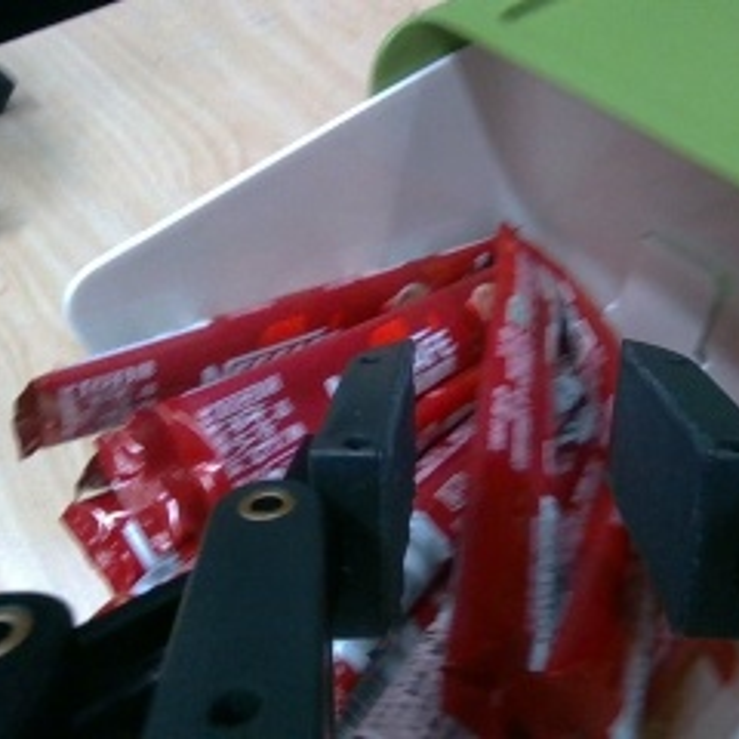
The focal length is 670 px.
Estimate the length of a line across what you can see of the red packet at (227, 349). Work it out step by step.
Actual size ~ 12.9 cm
Endpoints: (18, 420), (488, 263)
Size in pixels = sqrt((488 - 18)**2 + (420 - 263)**2) = 496 px
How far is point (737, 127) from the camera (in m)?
0.135
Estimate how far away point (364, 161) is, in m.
0.165
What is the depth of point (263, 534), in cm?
6.4
